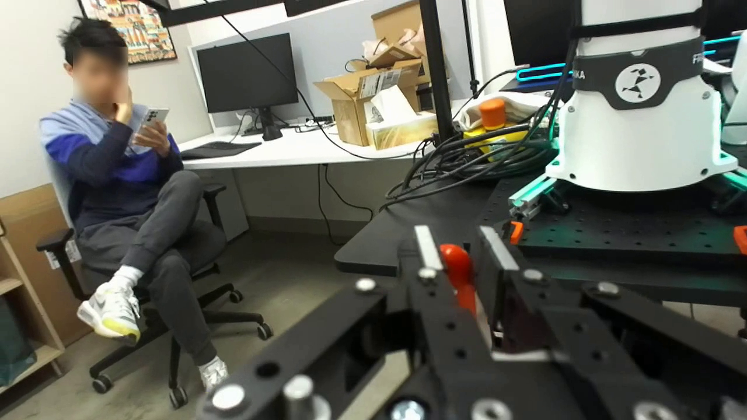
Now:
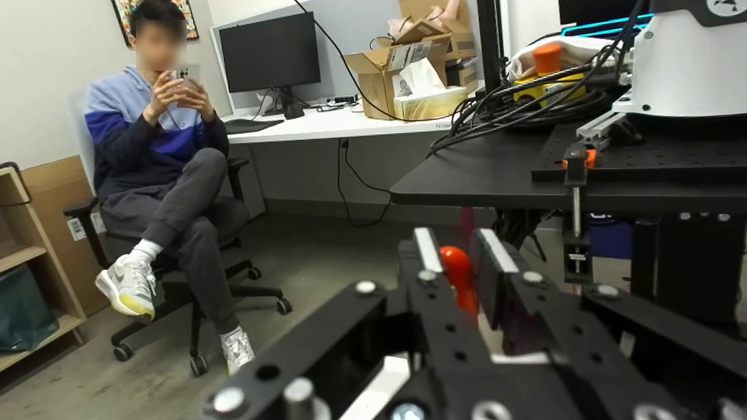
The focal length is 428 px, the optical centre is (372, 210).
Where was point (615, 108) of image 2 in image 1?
[548, 172]
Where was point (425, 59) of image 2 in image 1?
[395, 87]
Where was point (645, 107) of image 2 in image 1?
[572, 176]
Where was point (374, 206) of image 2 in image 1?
[355, 223]
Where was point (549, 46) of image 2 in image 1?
[493, 101]
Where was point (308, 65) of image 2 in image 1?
[285, 86]
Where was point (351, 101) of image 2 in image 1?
[329, 120]
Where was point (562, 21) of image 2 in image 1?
[516, 61]
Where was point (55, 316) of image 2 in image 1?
[33, 348]
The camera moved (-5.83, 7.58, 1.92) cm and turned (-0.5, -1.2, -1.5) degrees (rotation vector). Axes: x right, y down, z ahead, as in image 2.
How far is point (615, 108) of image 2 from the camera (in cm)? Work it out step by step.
Match in image 1: (548, 172)
Lens distortion: small
Corrected for the turn = (548, 172) rotated by (0.5, 1.2, 1.5) degrees = (560, 173)
Parallax in y = 173 - 108 = 65 px
Pixels from centre = 173 - 210 = -37 px
Depth = (focal length · move down - pixels from centre · move ahead) / parallax = (428 · 7.58 - (-37) · 1.92) / 65 = (3244.24 - (-71.04)) / 65 = 3315.28 / 65 = 51.0 cm
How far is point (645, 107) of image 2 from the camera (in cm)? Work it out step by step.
Match in image 1: (572, 176)
Lens distortion: small
Corrected for the turn = (572, 176) rotated by (0.5, 1.2, 1.5) degrees = (584, 177)
Parallax in y = 177 - 107 = 70 px
Pixels from centre = 177 - 210 = -33 px
Depth = (focal length · move down - pixels from centre · move ahead) / parallax = (428 · 7.58 - (-33) · 1.92) / 70 = (3244.24 - (-63.36)) / 70 = 3307.6 / 70 = 47.3 cm
